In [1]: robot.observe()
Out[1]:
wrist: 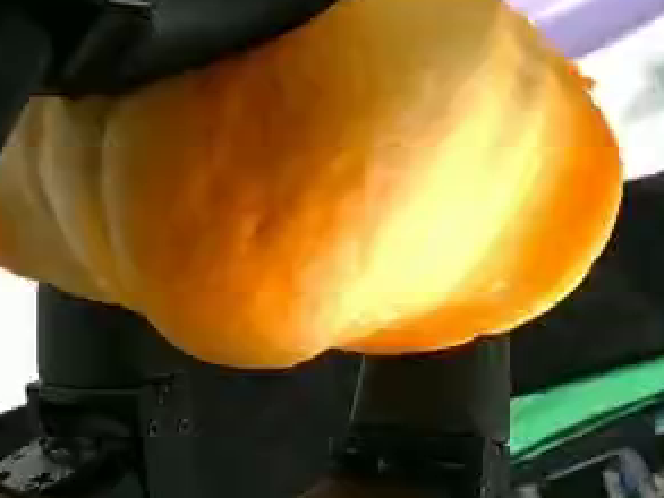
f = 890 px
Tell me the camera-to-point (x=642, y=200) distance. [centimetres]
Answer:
88 centimeters.
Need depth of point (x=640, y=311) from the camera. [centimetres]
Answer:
85 centimeters.
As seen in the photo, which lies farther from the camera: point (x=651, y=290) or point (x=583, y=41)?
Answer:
Point (x=651, y=290).
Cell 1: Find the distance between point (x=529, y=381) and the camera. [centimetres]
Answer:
83 centimeters.
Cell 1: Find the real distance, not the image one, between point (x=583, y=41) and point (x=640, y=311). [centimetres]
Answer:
58 centimeters.
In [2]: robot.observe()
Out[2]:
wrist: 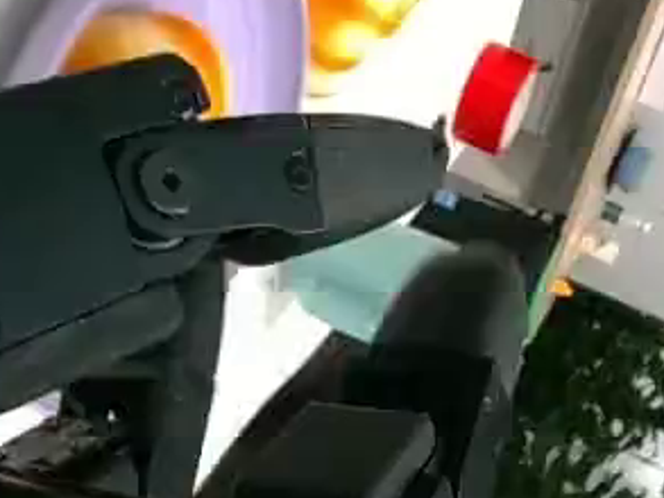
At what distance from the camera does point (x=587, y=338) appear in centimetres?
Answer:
366 centimeters.
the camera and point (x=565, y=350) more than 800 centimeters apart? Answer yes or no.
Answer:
No.
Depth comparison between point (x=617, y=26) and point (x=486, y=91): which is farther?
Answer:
Point (x=617, y=26).
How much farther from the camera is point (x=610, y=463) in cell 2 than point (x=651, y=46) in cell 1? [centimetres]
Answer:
342 centimeters.
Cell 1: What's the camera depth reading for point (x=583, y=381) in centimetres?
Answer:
84 centimeters.
